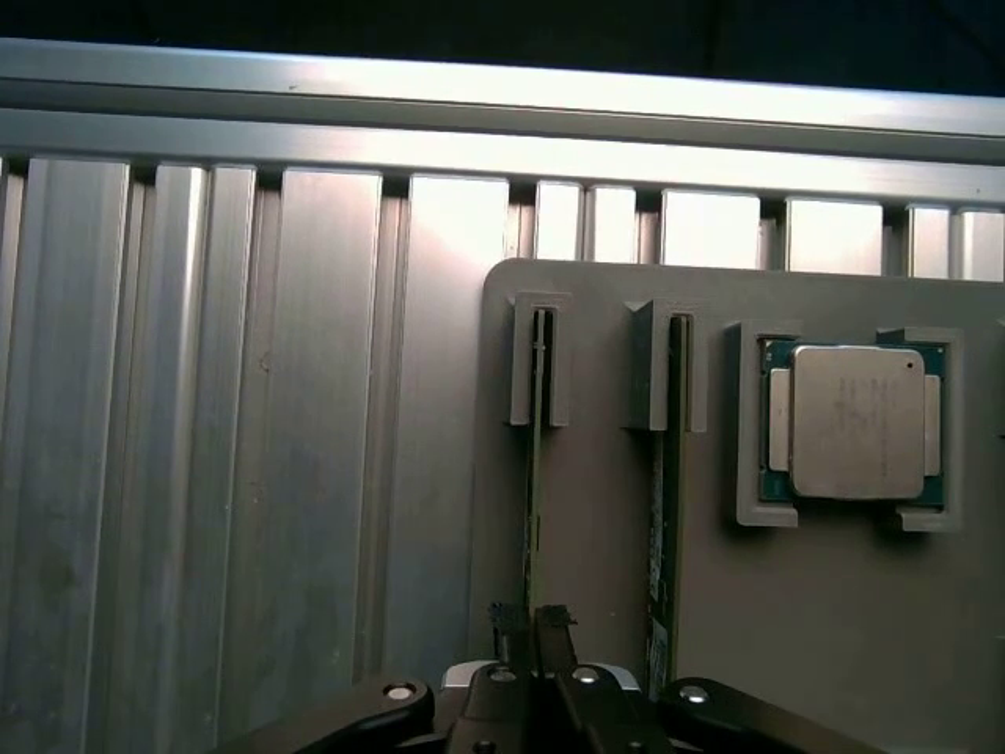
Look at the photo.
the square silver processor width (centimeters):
3.7
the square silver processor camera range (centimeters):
17.1
